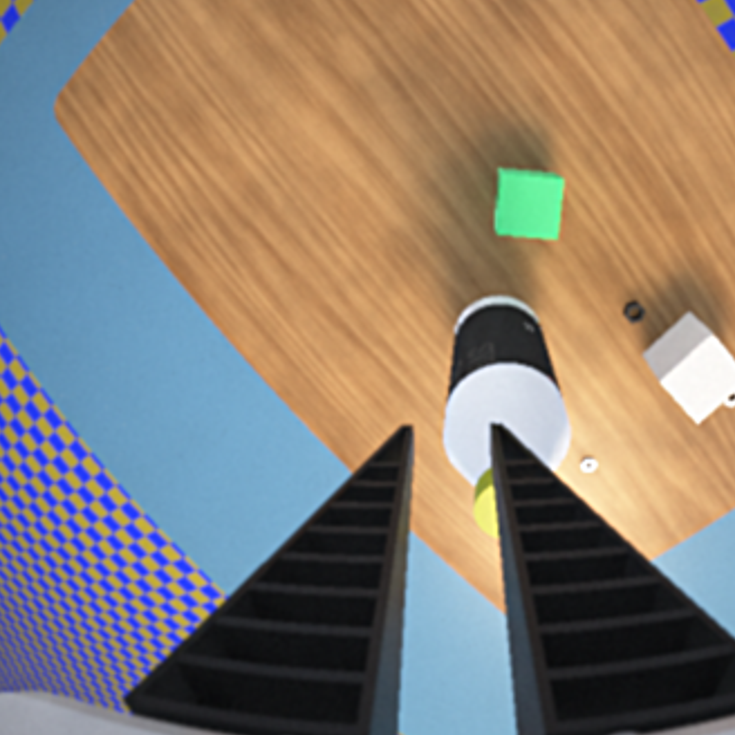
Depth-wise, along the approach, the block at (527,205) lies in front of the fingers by 7 inches.
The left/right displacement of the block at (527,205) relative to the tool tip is 2 inches to the right.
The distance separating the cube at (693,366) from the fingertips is 9 inches.
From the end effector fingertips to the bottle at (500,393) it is 4 inches.
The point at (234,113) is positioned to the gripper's left.
